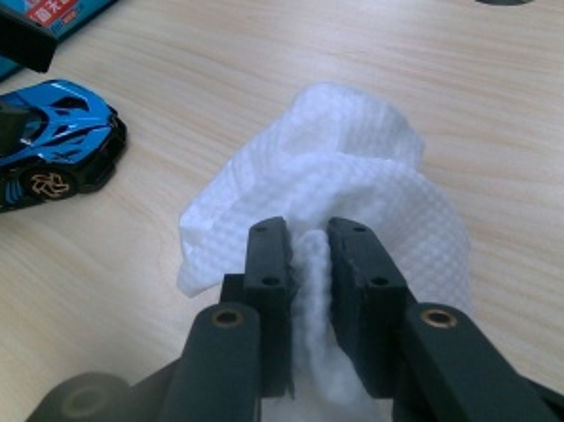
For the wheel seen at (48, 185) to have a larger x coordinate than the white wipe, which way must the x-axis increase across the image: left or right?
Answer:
left
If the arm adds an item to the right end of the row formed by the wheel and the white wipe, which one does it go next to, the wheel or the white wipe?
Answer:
the white wipe
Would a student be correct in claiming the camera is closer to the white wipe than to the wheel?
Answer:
yes
